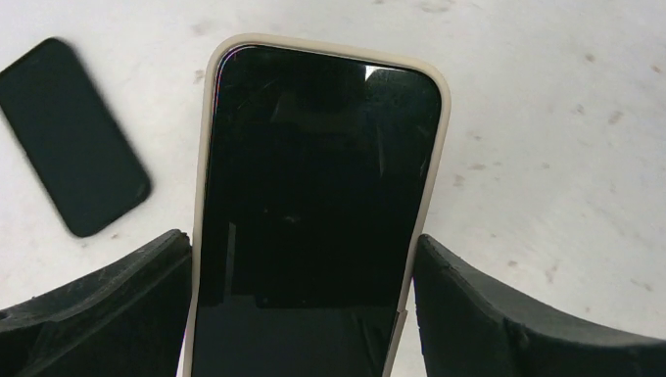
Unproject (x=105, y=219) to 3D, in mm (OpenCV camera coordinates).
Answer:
(-173, 24, 314)

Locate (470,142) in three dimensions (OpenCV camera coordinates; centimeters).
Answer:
(9.7, -3.2, 30.3)

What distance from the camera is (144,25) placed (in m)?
0.328

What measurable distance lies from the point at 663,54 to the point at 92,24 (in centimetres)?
42.2

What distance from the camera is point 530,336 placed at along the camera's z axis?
0.213 ft

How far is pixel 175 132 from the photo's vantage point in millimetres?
322

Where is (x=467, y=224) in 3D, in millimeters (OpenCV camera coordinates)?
(94, 25, 301)

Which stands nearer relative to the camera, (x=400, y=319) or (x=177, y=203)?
(x=400, y=319)

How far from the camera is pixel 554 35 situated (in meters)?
0.302

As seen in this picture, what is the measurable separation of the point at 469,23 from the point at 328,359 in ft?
0.851

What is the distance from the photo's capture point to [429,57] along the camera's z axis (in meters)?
0.308

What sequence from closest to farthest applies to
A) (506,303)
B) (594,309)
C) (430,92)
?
1. (506,303)
2. (430,92)
3. (594,309)

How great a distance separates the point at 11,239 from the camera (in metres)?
0.329

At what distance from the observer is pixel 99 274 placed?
10.0cm

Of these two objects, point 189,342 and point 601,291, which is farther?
point 601,291

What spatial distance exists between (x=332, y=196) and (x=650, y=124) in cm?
27.3

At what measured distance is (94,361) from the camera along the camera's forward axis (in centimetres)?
7.9

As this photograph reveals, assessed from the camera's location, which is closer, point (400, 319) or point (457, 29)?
point (400, 319)

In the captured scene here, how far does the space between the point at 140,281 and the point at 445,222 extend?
0.781 ft

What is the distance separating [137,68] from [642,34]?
1.203 feet

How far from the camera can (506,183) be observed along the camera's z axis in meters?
0.300

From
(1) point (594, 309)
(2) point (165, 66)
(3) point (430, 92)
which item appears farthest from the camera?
(2) point (165, 66)

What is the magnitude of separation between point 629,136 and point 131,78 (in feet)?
1.198
